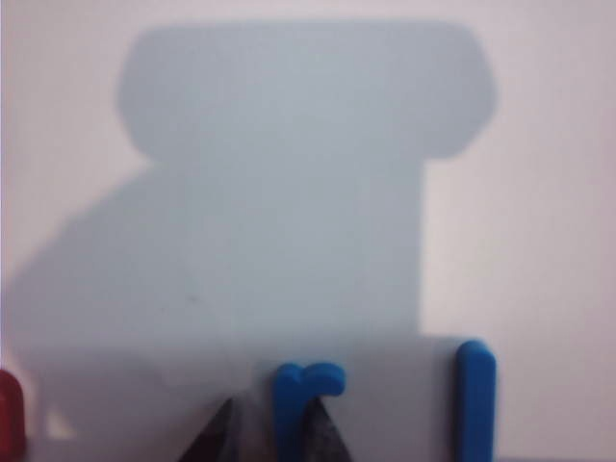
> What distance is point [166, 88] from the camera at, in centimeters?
9.9 centimeters
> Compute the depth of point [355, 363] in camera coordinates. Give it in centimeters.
10.3 centimeters
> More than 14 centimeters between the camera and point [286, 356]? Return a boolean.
False
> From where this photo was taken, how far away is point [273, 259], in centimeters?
10.1 centimeters
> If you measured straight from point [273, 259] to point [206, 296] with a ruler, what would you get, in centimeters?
1.8 centimeters
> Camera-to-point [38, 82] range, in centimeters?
10.1 centimeters
